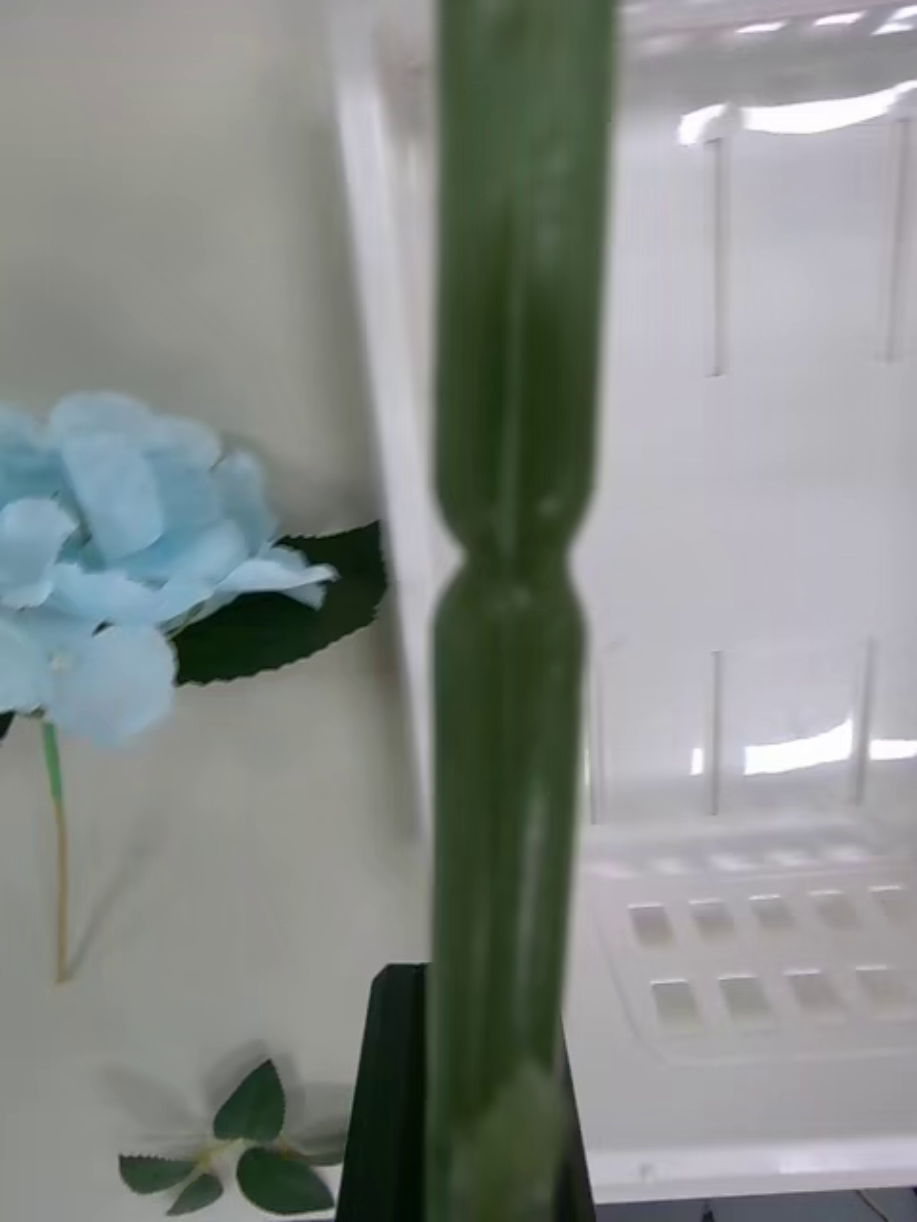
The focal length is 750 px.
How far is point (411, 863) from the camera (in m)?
0.335
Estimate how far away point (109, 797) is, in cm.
32.9
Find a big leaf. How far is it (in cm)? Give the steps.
Location: (272, 1180)
Opposite edges: (236, 1179), (326, 1185)
Apparent size = sqrt((326 - 236)**2 + (1185 - 1179)**2) = 90 px
Real size ~ 4.7 cm
Depth = focal length * real size / apparent size = 750 * 4.7 / 90 = 39.2 cm
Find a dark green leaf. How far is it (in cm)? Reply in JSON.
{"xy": [258, 1104], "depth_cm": 36.8}
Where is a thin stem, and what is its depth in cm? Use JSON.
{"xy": [52, 760], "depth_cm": 32.4}
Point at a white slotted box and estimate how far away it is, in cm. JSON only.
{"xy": [744, 948], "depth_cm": 29.1}
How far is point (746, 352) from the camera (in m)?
0.261
